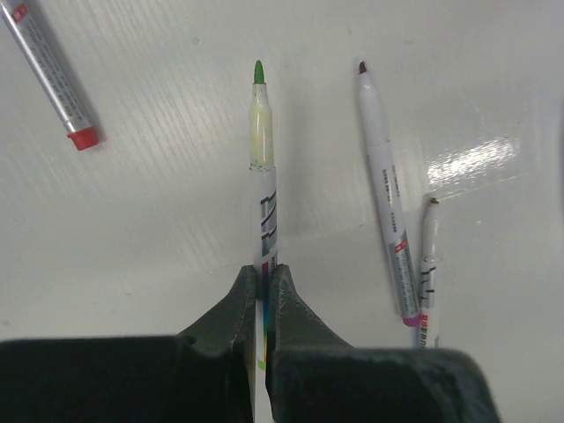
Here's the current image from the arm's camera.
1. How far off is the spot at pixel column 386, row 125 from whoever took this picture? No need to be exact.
approximately 6 in
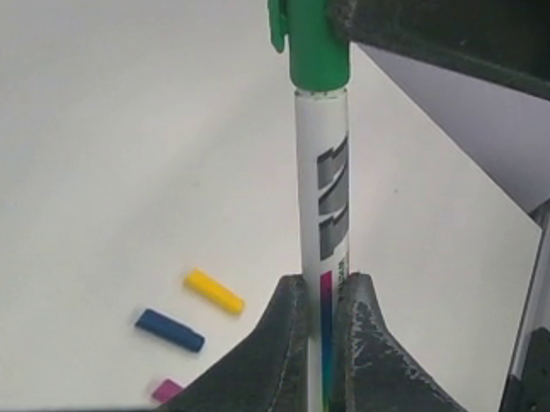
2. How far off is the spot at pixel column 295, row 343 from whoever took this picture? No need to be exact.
approximately 4 in
